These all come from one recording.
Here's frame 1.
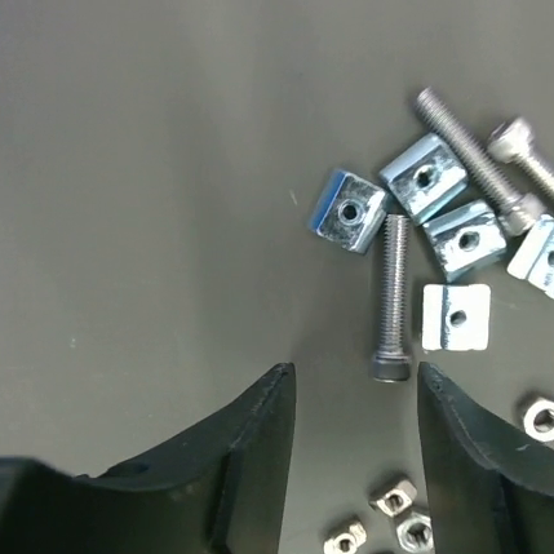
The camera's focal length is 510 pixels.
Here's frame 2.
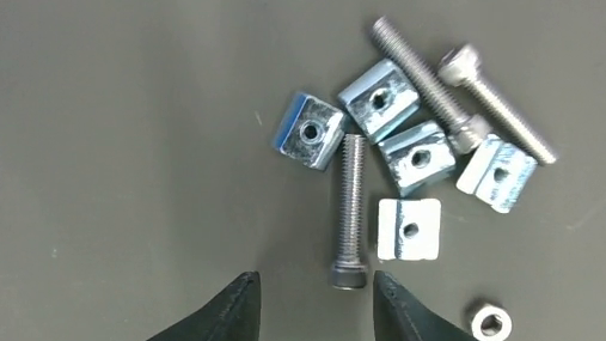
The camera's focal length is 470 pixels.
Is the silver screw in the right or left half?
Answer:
right
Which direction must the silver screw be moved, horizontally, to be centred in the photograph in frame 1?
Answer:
left
